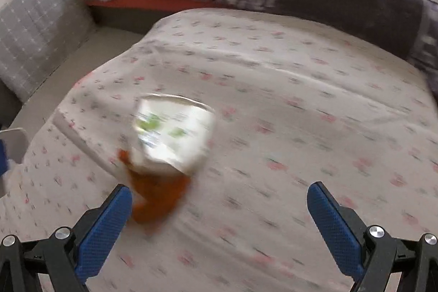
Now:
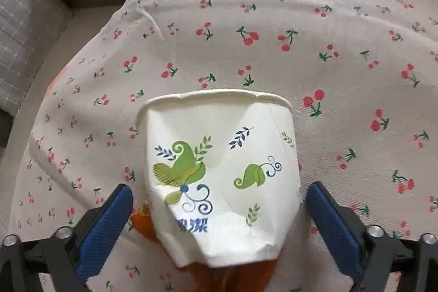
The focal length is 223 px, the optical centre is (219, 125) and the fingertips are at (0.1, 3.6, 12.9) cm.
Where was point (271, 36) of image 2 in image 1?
[217, 77]
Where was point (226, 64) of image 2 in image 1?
[189, 89]
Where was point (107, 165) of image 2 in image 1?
[110, 132]
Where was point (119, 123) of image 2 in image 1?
[124, 110]
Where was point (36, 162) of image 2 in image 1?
[57, 127]
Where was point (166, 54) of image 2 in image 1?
[160, 79]
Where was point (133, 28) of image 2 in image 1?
[144, 59]
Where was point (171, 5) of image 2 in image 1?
[170, 49]
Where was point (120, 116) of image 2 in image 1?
[126, 107]
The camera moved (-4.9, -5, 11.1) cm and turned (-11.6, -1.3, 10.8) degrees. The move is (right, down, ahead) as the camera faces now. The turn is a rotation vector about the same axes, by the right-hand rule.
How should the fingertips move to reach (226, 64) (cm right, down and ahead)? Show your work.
Same point in image 1: (189, 89)
Lens distortion: small
Without the rotation = (189, 89) rotated by (11.6, 1.3, -10.8) degrees = (182, 47)
Parallax in x = 182 - 226 = -44 px
Pixels from centre = 182 - 219 = -37 px
Depth = (focal length * move right - pixels from centre * move ahead) / parallax = (223 * (-4.9) - (-37) * 11.1) / (-44) = (-1092.7 - (-410.7)) / (-44) = -682 / (-44) = 15.5 cm
Right of the camera = (x - centre x) * depth / focal length = (226 - 219) * 15.5 / 223 = 0.5 cm
Down from the camera = (y - centre y) * depth / focal length = (64 - 125) * 15.5 / 223 = -4.2 cm
Offset = (right, down, depth) - fingertips = (0.5, -4.2, 15.5) - (0.1, 3.6, 12.9) = (0.4, -7.8, 2.6) cm
Between the fingers? no
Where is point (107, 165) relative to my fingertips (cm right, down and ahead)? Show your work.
Same point in image 1: (110, 132)
Lens distortion: noticeable, but triangulation still works here
Without the rotation = (110, 132) rotated by (11.6, 1.3, -10.8) degrees = (115, 107)
Parallax in y = 107 - 165 = -58 px
Pixels from centre = 107 - 125 = -18 px
Depth = (focal length * move down - pixels from centre * move ahead) / parallax = (223 * (-5) - (-18) * 11.1) / (-58) = (-1115 - (-199.8)) / (-58) = -915.2 / (-58) = 15.8 cm
Right of the camera ≈ -8.9 cm
Down from the camera ≈ 3.2 cm
Offset = (right, down, depth) - fingertips = (-8.9, 3.2, 15.8) - (0.1, 3.6, 12.9) = (-9.0, -0.4, 2.9) cm
Between the fingers? no
